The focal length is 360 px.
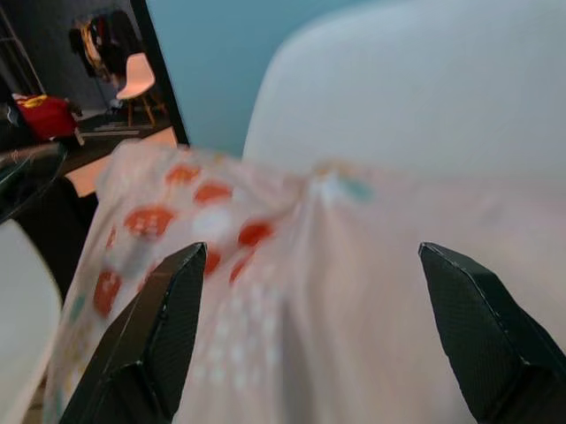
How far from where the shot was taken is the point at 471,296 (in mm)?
83

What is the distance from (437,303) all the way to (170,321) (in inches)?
2.93

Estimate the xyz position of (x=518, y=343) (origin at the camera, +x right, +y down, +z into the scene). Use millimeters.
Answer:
(46, 26, 69)

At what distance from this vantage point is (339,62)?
31.6 centimetres

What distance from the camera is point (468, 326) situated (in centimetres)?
8.5

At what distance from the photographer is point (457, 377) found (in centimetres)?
9.3

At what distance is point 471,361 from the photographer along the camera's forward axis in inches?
3.30

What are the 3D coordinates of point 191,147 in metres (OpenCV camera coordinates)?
(-0.136, -0.090, 0.533)

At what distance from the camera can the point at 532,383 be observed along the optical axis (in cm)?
6.7

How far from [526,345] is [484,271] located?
0.02m

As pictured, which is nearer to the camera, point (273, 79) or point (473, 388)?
point (473, 388)

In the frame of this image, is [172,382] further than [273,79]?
No

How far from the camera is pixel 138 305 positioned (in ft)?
0.26

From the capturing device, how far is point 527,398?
0.07 m

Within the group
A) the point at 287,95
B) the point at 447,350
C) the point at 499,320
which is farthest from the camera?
the point at 287,95

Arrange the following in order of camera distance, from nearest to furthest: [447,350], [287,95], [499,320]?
[499,320]
[447,350]
[287,95]

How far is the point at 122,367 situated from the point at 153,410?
15mm

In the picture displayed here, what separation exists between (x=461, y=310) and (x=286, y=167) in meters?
0.28

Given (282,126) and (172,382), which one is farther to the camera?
(282,126)

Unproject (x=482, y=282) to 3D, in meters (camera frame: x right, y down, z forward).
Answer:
(0.047, 0.017, 0.083)

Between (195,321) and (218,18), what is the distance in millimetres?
399

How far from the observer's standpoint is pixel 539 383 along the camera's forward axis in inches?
2.63
